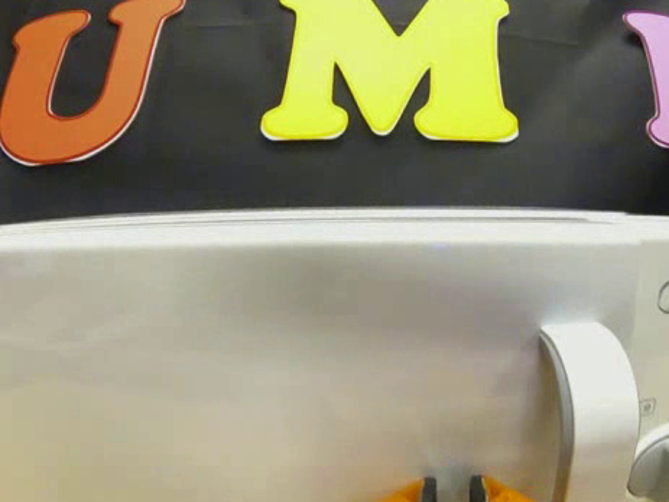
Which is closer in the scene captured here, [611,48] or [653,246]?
[653,246]

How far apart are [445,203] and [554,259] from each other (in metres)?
0.45

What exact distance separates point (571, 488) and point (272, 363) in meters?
0.10

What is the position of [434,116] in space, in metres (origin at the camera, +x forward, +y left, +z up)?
(0.560, -0.120, 0.197)

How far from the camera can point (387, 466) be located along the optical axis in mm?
132

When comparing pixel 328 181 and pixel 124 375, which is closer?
pixel 124 375

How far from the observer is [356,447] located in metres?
0.13

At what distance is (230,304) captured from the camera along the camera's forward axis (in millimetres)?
132

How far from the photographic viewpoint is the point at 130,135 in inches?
22.53

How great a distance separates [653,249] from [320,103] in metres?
0.51

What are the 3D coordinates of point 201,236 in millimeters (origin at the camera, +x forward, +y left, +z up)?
(133, 40, 5)

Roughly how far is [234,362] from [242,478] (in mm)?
48

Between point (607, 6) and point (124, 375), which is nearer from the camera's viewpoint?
point (124, 375)

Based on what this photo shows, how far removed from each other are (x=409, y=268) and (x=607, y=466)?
0.09 m

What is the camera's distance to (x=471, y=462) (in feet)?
0.43

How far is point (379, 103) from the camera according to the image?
566mm

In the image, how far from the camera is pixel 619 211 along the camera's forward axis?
1.766 ft

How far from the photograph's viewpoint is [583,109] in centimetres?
54.3

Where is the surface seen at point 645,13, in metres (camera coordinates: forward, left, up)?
(0.533, -0.463, 0.461)

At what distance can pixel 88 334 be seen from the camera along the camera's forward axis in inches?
5.36

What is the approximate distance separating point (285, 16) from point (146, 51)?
20.5 cm
